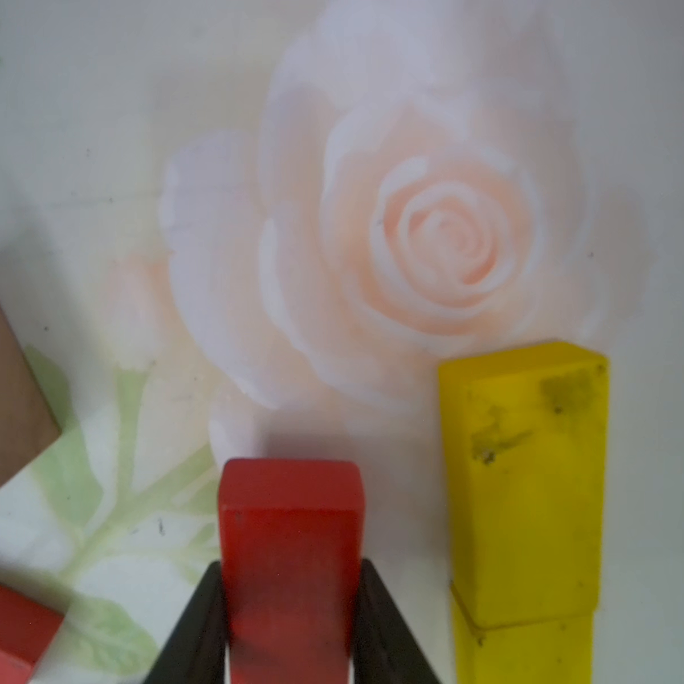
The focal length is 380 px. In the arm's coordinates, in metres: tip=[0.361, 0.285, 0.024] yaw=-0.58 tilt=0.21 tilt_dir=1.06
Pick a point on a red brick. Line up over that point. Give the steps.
Red brick: pixel (290, 514)
Spot straight below the gripper: (291, 576)
Gap right in the image ≈ 0.000 m
Gap up in the image ≈ 0.025 m
Image right, in the arm's axes = (cos(yaw), sin(yaw)) = (cos(-0.58), sin(-0.58)) = (0.836, -0.548)
Image up, in the arm's axes = (-sin(yaw), cos(yaw)) = (0.548, 0.836)
Move = gap right · image right + gap up · image up = 0.000 · (0.836, -0.548) + 0.025 · (0.548, 0.836) = (0.014, 0.021) m
Target = tip + move = (0.361, 0.285) + (0.014, 0.021) = (0.375, 0.306) m
Length of the move = √(0.014² + 0.021²) = 0.025 m
Already lined up (within 0.02 m)? 0.025 ≥ 0.02, so no
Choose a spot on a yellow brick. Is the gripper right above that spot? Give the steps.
Yellow brick: pixel (527, 473)
Spot straight below the gripper: (291, 576)
Gap right in the image ≈ 0.052 m
Gap up in the image ≈ 0.029 m
Image right, in the arm's axes = (cos(yaw), sin(yaw)) = (cos(-0.58), sin(-0.58)) = (0.836, -0.548)
Image up, in the arm's axes = (-sin(yaw), cos(yaw)) = (0.548, 0.836)
Move = gap right · image right + gap up · image up = 0.052 · (0.836, -0.548) + 0.029 · (0.548, 0.836) = (0.059, -0.004) m
Target = tip + move = (0.361, 0.285) + (0.059, -0.004) = (0.420, 0.281) m
Length of the move = √(0.059² + (-0.004)²) = 0.059 m
Lined up (within 0.02 m)? 0.059 ≥ 0.02, so no
